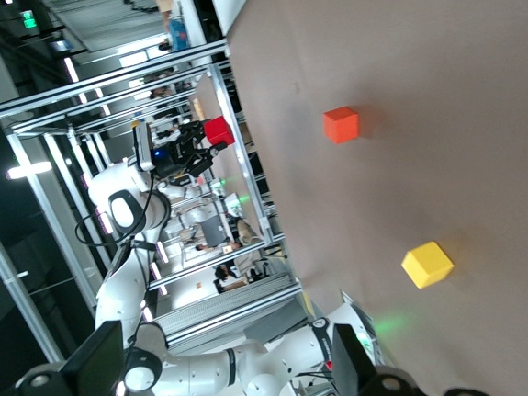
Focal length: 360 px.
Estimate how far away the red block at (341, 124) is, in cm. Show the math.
Real span ≈ 6.8 cm
Endpoints: (341, 107), (341, 142)
Span in pixels = 142 − 107 = 35 px
Distance = focal length × real span ÷ span in pixels = 360 × 6.8 ÷ 35 = 69.9 cm
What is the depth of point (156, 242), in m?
0.725
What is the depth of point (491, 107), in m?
0.390
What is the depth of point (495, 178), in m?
0.419
